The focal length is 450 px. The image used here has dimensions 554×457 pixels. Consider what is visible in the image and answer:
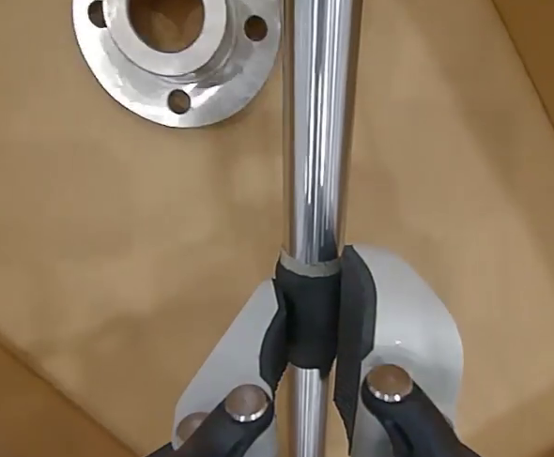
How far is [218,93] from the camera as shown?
151mm

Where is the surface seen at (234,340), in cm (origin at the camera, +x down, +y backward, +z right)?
(2.5, -10.2, -1.0)

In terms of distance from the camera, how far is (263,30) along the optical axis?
0.149 metres

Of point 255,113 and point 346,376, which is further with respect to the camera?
point 255,113

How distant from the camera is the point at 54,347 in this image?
0.590 feet

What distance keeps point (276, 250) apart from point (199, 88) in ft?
0.200

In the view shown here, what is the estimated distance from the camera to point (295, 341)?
11.7 centimetres

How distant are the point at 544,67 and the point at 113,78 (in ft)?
0.444

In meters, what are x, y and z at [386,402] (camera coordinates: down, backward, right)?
(0.032, -0.079, 0.019)

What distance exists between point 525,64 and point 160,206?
13.3 centimetres

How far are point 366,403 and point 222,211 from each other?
0.324ft

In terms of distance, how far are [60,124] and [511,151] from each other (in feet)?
0.498

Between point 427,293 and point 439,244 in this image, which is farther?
point 439,244

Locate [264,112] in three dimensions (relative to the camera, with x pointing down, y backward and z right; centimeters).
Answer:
(-3.9, -15.8, -0.5)

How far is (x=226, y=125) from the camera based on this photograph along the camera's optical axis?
159mm

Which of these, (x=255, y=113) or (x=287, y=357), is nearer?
(x=287, y=357)

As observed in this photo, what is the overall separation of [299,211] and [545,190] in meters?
0.104

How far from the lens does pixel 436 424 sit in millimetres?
74

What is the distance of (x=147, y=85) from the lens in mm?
150

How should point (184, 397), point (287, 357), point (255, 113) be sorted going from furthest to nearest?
point (255, 113) → point (287, 357) → point (184, 397)

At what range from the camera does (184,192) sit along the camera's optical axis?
0.163 metres

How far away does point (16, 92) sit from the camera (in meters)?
0.160

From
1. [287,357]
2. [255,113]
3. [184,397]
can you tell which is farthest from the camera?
[255,113]
